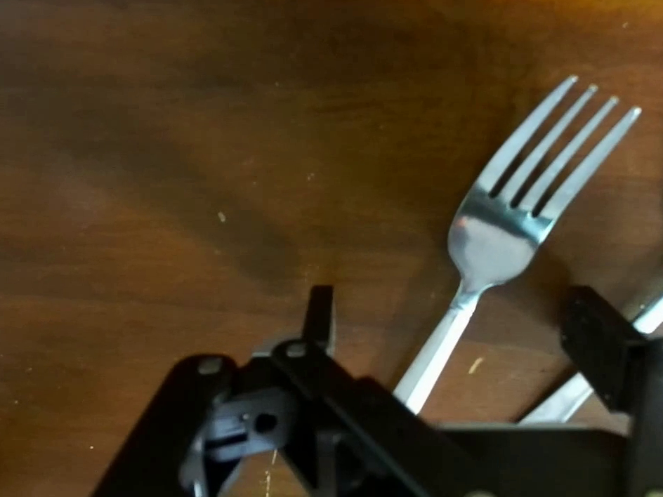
1. In this picture, how far from the camera is pixel (90, 278)?
Roughly 18.4 cm.
2. Can you tell how far the silver fork at pixel (494, 245) is from the camera?
Roughly 16.1 cm.
3. What distance separates pixel (4, 208) from the silver fork at pixel (494, 245)?
Roughly 16.2 cm.
